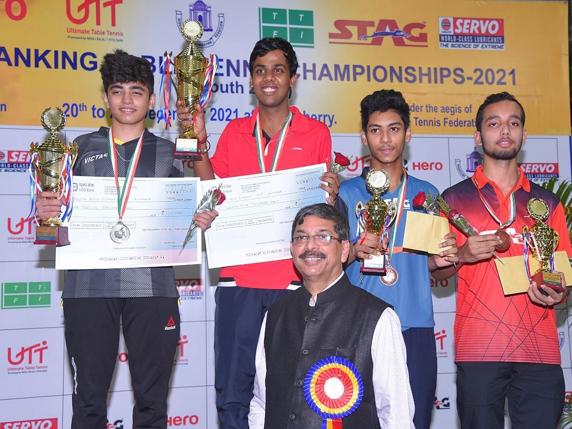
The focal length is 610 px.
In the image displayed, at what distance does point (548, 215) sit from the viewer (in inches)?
119

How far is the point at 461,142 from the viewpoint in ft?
16.9

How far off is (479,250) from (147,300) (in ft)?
5.34

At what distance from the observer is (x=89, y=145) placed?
10.4 feet

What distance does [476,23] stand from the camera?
5180 millimetres

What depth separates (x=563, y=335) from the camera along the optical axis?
5.05m

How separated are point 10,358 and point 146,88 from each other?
93.9 inches

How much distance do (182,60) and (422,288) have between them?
1.71 meters

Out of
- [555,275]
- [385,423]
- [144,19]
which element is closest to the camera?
[385,423]

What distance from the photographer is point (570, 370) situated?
502cm

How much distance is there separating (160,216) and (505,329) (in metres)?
1.81

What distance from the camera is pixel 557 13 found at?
5.25 metres

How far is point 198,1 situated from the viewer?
481 centimetres

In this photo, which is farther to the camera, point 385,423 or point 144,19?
point 144,19

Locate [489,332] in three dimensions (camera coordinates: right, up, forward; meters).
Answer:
(0.99, -0.58, 2.94)

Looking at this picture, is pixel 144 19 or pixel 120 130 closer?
pixel 120 130

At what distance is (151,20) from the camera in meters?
4.73

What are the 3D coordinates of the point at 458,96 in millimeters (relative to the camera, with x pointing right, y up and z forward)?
(1480, 1014, 5163)

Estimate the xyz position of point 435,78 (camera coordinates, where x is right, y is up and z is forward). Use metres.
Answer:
(1.27, 1.15, 5.13)

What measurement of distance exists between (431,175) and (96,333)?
3157mm

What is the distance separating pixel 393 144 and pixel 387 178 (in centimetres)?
29

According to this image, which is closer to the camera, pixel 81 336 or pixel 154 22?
pixel 81 336

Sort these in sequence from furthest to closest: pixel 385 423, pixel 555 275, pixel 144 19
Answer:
pixel 144 19, pixel 555 275, pixel 385 423
